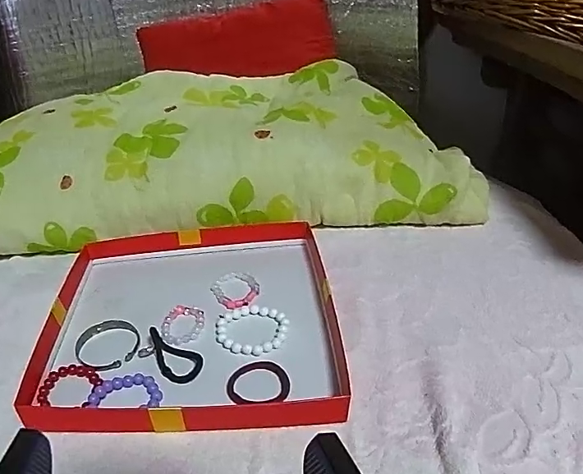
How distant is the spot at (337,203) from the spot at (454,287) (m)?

0.175 meters

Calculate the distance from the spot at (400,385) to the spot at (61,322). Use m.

Around 0.328 meters.

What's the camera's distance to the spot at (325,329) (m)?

The spot at (325,329) sits about 0.458 meters away.

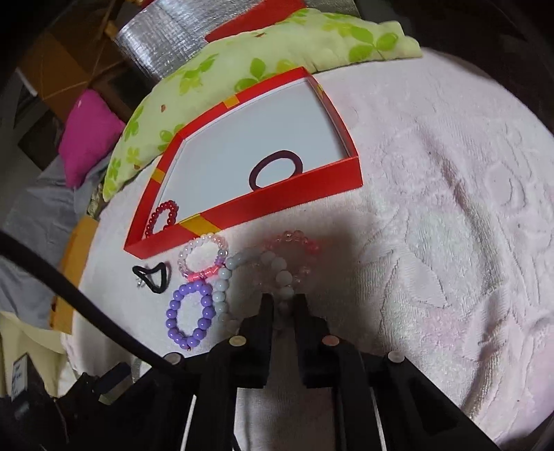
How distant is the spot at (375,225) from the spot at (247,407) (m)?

0.147 meters

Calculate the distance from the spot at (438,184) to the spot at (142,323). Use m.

Around 0.304 meters.

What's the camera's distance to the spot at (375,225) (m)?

The spot at (375,225) sits about 0.129 meters away.

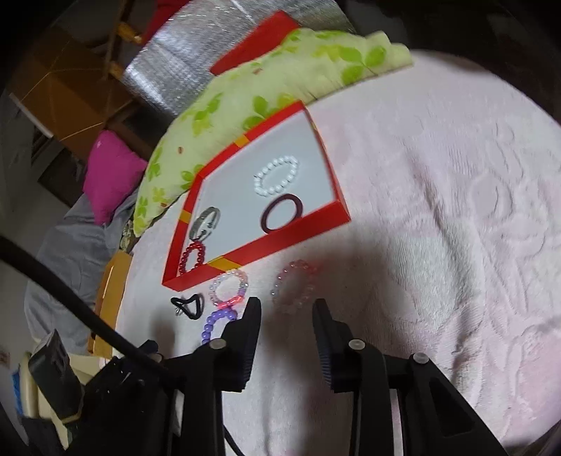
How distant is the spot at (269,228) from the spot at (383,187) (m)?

0.124 meters

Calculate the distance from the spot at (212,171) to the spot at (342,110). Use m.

Around 0.286 meters.

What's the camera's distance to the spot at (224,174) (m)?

The spot at (224,174) sits about 0.379 meters away.

